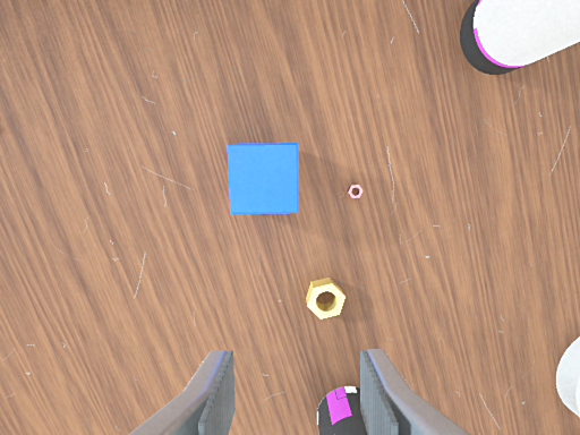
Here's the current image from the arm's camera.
closest to cam between the block located at <263, 178> and the nut located at <329, 306>? Return JSON.
Answer: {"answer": "block"}
closest to cam between the surface at <426, 8> and the surface at <364, 346>? Return JSON.
Answer: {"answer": "surface at <426, 8>"}
Give the depth of the surface at <162, 276> relative to the camera. (in cm) Return JSON.
Answer: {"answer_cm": 22.3}
Not the pixel distance, the real one: how far is the nut located at <329, 306> from the surface at <357, 303>? (in cm) Return JSON.
Answer: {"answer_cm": 2.5}
Camera distance of the surface at <235, 317>? (in cm) Return JSON.
Answer: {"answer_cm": 23.0}
I'd like to know the distance between the block located at <263, 178> and the surface at <556, 128>. (in cm) Return JSON.
Answer: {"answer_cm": 22.5}
How far is the surface at <235, 317> located from the surface at <426, 8>? (in cm) Return JSON.
Answer: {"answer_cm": 26.9}
